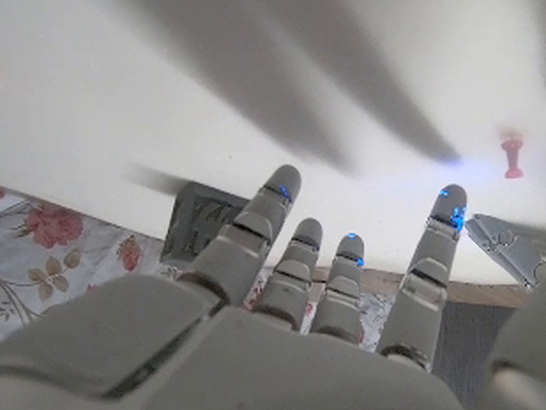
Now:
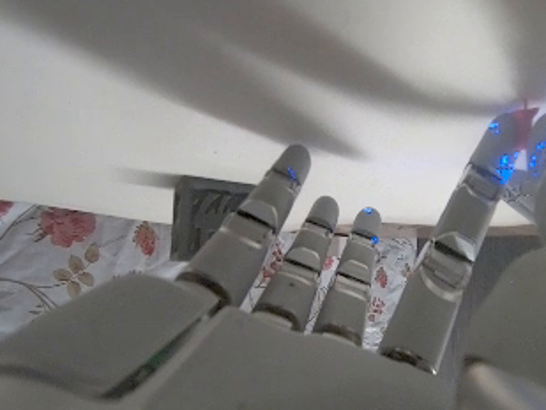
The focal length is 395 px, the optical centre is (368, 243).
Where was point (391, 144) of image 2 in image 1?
[391, 170]
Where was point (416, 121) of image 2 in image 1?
[416, 147]
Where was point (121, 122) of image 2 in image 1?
[155, 110]
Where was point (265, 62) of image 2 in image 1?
[302, 67]
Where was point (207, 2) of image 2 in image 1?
[271, 3]
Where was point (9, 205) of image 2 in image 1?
[0, 196]
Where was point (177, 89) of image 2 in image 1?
[218, 82]
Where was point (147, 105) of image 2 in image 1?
[186, 94]
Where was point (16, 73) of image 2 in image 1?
[84, 43]
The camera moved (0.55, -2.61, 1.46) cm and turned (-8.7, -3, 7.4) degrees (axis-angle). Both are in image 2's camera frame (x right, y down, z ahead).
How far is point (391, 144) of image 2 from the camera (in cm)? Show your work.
In image 1: (391, 170)
Lens distortion: small, but non-square pixels can throw off triangulation
Depth ≈ 19.1 cm
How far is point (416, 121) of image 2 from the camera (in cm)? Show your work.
In image 1: (416, 147)
Lens distortion: small, but non-square pixels can throw off triangulation
Depth ≈ 16.1 cm
